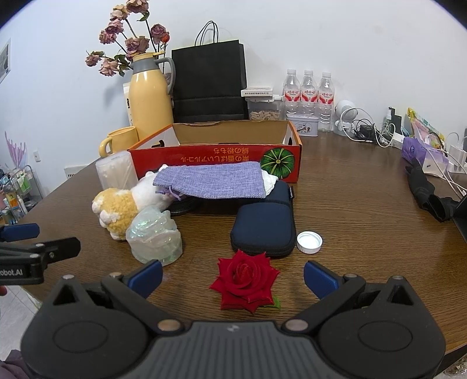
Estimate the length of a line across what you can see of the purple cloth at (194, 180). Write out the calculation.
Physical span ≈ 14.0 cm
Edges: (153, 181), (262, 179)
Span in the image = √((262 − 153)² + (181 − 179)²) = 109 px
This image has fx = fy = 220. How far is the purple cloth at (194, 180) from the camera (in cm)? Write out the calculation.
Depth = focal length × physical span / span in the image = 220 × 14.0 / 109 = 28.3 cm
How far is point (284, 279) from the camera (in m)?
0.206
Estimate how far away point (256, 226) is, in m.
0.238
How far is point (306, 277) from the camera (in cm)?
12.8
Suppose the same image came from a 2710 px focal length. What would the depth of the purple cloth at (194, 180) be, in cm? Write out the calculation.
Depth = focal length × physical span / span in the image = 2710 × 14.0 / 109 = 348.1 cm
